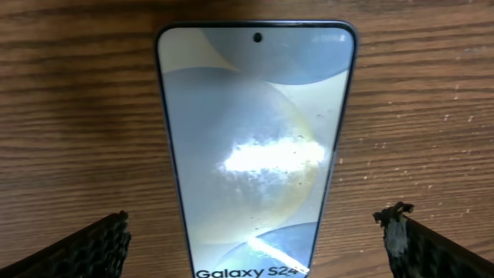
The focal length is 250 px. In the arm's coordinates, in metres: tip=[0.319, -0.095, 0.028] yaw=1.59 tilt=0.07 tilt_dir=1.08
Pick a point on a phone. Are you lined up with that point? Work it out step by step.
Phone: pixel (256, 74)
Where the gripper would land: (241, 178)
Error right in the picture: about 0.005 m
Error up in the picture: about 0.051 m
Picture right, in the arm's axes = (cos(yaw), sin(yaw)) = (cos(1.59), sin(1.59)) = (-0.019, 1.000)
Picture up, in the arm's axes = (-sin(yaw), cos(yaw)) = (-1.000, -0.019)
Move = error right * picture right + error up * picture up = 0.005 * (-0.019, 1.000) + 0.051 * (-1.000, -0.019) = (-0.051, 0.004) m
New position = tip + move = (0.319, -0.095) + (-0.051, 0.004) = (0.268, -0.091) m
Length of the move = sqrt((-0.051)^2 + 0.004^2) = 0.051 m
Lined up (within 0.02 m)? 0.051 >= 0.02, so no
